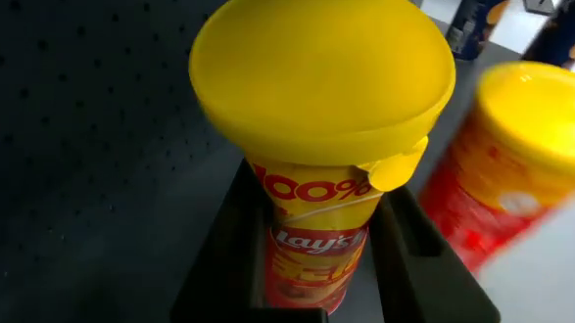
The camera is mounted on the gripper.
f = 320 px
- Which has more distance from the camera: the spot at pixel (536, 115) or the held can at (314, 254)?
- The spot at pixel (536, 115)
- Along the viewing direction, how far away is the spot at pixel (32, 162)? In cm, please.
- 25.9 cm
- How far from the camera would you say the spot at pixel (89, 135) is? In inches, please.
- 10.9 in
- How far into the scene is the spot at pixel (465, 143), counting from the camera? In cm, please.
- 16.7 cm
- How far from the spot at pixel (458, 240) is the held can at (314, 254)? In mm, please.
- 142 mm
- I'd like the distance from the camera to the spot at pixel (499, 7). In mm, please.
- 466 mm
